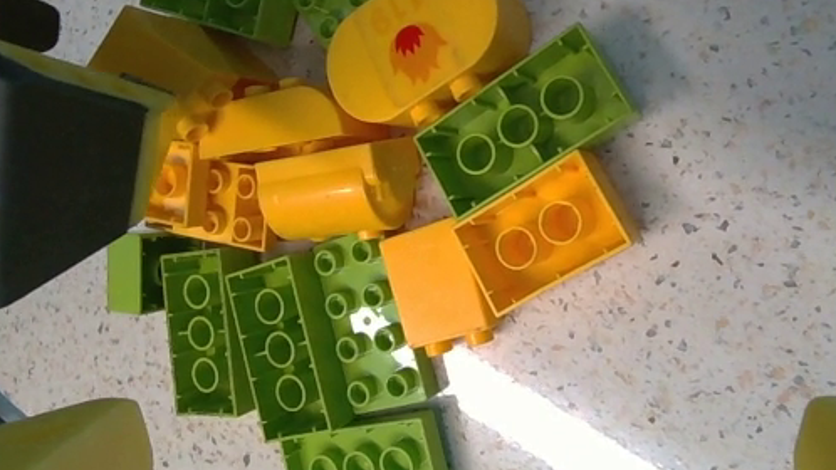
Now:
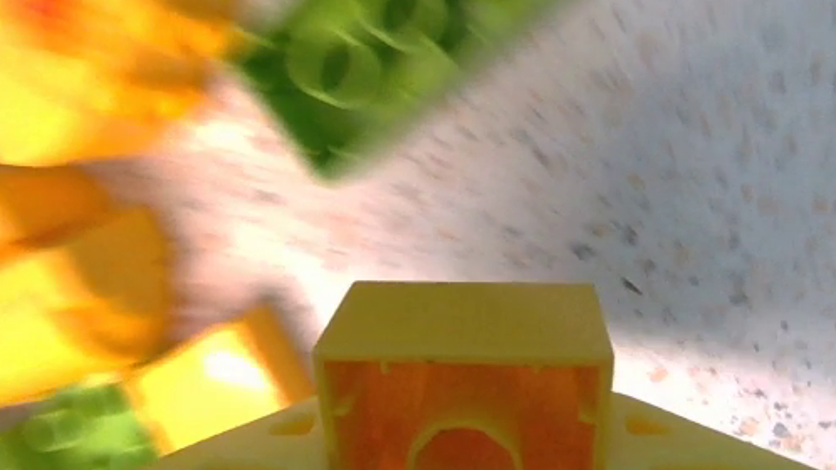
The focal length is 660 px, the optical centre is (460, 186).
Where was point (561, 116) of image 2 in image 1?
[699, 139]
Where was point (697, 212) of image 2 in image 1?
[776, 222]
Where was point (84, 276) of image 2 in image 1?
[384, 167]
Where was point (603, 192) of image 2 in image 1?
[715, 194]
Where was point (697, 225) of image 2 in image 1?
[774, 231]
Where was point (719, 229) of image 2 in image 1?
[789, 236]
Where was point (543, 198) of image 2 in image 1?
[673, 190]
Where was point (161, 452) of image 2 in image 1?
[388, 292]
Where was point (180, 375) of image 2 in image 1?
[415, 245]
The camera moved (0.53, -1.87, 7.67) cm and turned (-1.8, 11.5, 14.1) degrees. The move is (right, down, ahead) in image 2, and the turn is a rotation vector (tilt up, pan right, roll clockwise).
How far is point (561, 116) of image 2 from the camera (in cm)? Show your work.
In image 1: (699, 139)
Lens distortion: small
With the camera's turn undone = (699, 139) rotated by (1.8, -11.5, -14.1) degrees = (539, 82)
Shift in y = 82 − 116 = -34 px
Pixels from centre = 82 − 186 = -104 px
Depth = (focal length × move down − pixels from centre × move ahead) ÷ shift = (660 × (-1.87) − (-104) × 7.67) ÷ (-34) = (-1234.2 − (-797.68)) ÷ (-34) = -436.52 ÷ (-34) = 12.8 cm
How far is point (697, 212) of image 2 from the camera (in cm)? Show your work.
In image 1: (776, 222)
Lens distortion: small
With the camera's turn undone = (776, 222) rotated by (1.8, -11.5, -14.1) degrees = (624, 143)
Shift in x = 624 − 697 = -73 px
Pixels from centre = 624 − 460 = 164 px
Depth = (focal length × move right − pixels from centre × move ahead) ÷ shift = (660 × 0.53 − 164 × 7.67) ÷ (-73) = (349.8 − 1257.88) ÷ (-73) = -908.08 ÷ (-73) = 12.4 cm
